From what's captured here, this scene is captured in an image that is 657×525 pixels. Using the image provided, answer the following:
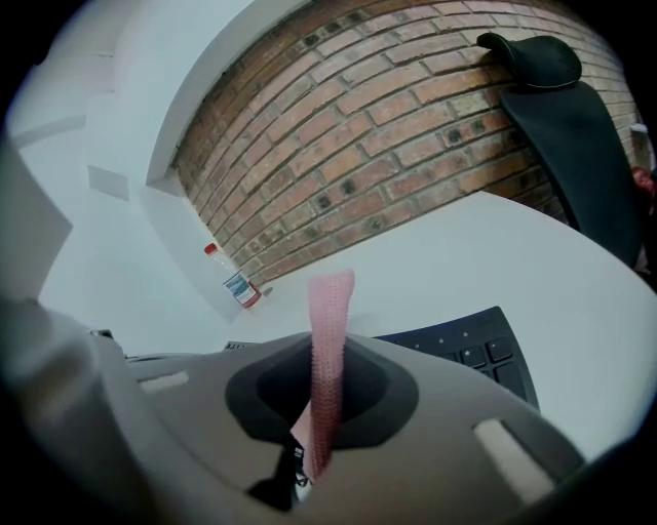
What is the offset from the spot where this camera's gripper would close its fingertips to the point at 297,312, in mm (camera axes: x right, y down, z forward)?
(-58, 58, 205)

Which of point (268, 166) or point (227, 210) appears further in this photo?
point (227, 210)

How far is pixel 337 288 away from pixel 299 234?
407 mm

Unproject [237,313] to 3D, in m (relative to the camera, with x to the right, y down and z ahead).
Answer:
(-0.395, 0.235, 0.600)

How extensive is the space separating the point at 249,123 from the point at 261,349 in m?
0.552

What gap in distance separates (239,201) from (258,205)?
0.266 feet

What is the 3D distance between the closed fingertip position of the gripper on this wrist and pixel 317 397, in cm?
4.4

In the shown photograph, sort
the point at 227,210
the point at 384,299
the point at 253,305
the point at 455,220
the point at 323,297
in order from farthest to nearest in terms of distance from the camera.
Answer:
the point at 227,210, the point at 253,305, the point at 455,220, the point at 384,299, the point at 323,297

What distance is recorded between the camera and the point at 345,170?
0.354 meters

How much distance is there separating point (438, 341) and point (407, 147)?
1.272 ft

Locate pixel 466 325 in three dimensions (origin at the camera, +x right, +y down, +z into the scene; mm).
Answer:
(105, 50, 89)

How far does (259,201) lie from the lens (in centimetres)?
45.6

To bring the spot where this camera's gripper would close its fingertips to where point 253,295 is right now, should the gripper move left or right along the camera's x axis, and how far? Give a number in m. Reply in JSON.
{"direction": "left", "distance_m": 0.194}

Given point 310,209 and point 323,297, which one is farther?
point 310,209

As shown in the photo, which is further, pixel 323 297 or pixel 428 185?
pixel 428 185

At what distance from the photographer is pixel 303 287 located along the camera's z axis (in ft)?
1.302

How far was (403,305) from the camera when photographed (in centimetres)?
18.1

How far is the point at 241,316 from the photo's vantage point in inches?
18.48

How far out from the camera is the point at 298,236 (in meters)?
0.482

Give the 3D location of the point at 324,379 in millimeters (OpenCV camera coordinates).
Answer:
(-2, 70, 77)

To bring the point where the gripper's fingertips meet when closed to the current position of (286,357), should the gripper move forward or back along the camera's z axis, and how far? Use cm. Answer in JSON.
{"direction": "back", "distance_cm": 4.1}

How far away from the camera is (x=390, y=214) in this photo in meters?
0.377

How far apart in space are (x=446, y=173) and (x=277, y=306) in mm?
535

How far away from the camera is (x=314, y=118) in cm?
30.4

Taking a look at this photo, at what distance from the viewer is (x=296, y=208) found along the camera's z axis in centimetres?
43.7

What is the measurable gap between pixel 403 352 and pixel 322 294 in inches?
2.18

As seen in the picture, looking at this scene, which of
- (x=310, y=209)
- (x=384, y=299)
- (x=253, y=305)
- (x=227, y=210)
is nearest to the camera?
(x=384, y=299)
